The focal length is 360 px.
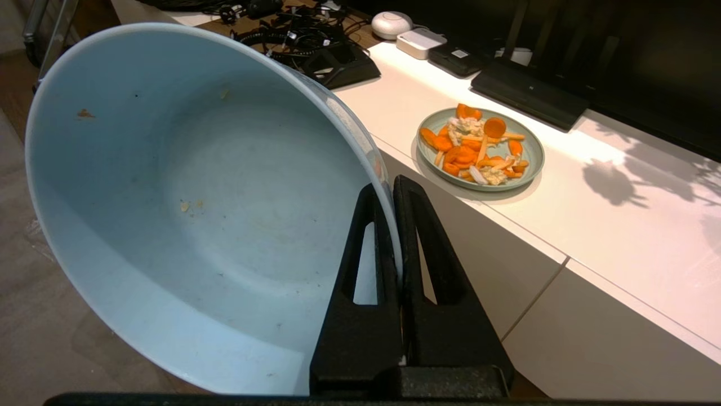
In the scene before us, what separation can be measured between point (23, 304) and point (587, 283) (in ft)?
3.722

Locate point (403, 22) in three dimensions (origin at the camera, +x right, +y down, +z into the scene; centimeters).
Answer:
(9.9, -42.5, 84.2)

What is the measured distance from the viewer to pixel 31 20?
1.459 m

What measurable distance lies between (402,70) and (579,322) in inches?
22.22

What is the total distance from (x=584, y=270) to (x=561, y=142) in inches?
10.48

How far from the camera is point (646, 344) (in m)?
0.426

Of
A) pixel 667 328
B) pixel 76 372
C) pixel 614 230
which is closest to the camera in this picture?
pixel 667 328

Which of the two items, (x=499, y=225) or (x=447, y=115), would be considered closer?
(x=499, y=225)

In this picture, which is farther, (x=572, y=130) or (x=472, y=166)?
(x=572, y=130)

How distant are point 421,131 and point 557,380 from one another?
0.461 meters

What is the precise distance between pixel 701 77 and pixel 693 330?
428 millimetres

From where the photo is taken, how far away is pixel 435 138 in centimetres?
58.2

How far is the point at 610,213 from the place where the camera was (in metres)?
0.511

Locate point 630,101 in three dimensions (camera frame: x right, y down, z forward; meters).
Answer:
(0.498, -0.191, 0.665)

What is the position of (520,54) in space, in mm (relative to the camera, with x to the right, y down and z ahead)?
(327, -307, 736)

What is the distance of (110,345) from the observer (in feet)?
2.545

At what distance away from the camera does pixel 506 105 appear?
0.681 m

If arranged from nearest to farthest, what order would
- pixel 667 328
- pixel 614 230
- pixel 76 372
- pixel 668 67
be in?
pixel 667 328 → pixel 614 230 → pixel 668 67 → pixel 76 372

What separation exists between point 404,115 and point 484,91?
0.573ft

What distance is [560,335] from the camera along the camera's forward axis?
52.2 centimetres

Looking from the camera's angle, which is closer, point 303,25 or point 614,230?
point 614,230

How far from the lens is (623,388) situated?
49.0 cm

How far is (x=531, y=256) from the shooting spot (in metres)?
0.480
